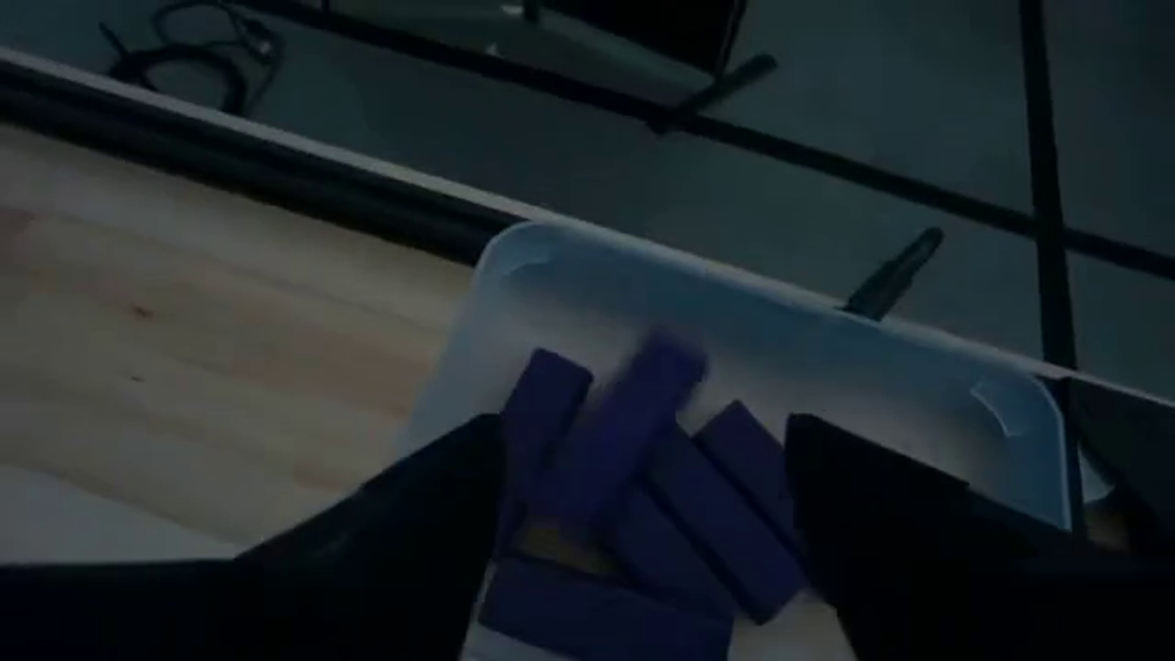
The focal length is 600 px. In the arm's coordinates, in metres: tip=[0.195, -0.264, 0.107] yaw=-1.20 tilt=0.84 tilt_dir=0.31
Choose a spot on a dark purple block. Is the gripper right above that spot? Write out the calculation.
Dark purple block: at (601, 456)
Going straight down, the gripper lands at: (609, 516)
Offset right in the image ≈ -0.003 m
Offset up in the image ≈ 0.017 m
Image right, in the arm's axes = (cos(yaw), sin(yaw)) = (cos(-1.20), sin(-1.20)) = (0.362, -0.932)
Image up, in the arm's axes = (-sin(yaw), cos(yaw)) = (0.932, 0.362)
Move = offset right · image right + offset up · image up = -0.003 · (0.362, -0.932) + 0.017 · (0.932, 0.362) = (0.015, 0.009) m
New position = tip + move = (0.195, -0.264) + (0.015, 0.009) = (0.210, -0.255) m
Length of the move = √(0.015² + 0.009²) = 0.017 m
Lined up (within 0.02 m)? 0.017 < 0.02, so yes
